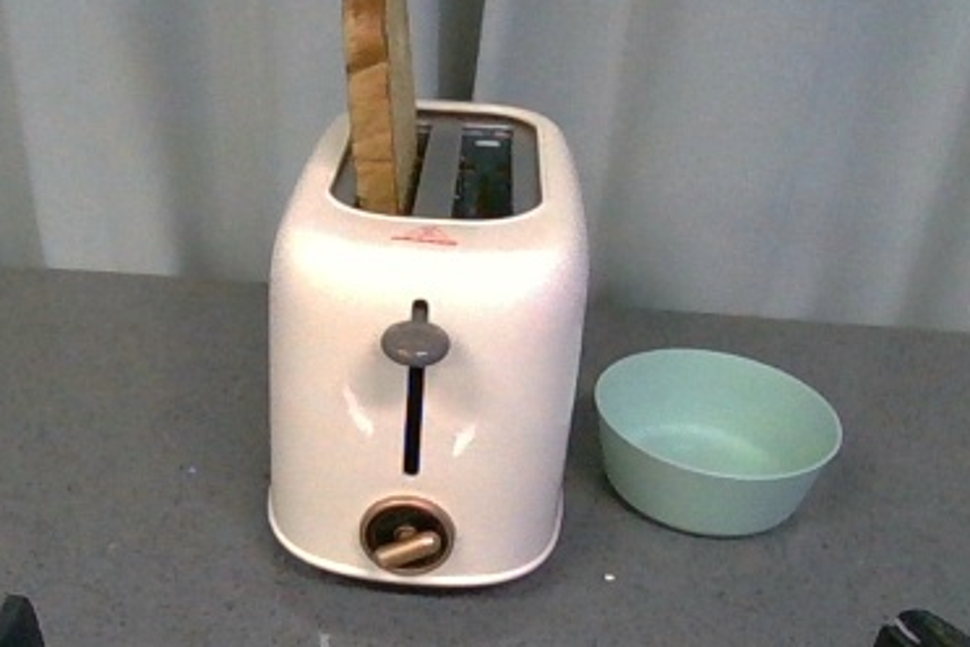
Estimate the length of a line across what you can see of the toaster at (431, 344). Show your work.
True size ≈ 12.1 cm
Edges: (269, 344), (580, 344)
Size in the image = 580 − 269 = 311 px
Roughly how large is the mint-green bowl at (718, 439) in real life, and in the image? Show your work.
True size ≈ 11.3 cm
Edges: (603, 443), (838, 443)
Size in the image = 838 − 603 = 235 px
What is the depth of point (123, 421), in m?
0.587
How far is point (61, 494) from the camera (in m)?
0.523
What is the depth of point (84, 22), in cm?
64.7
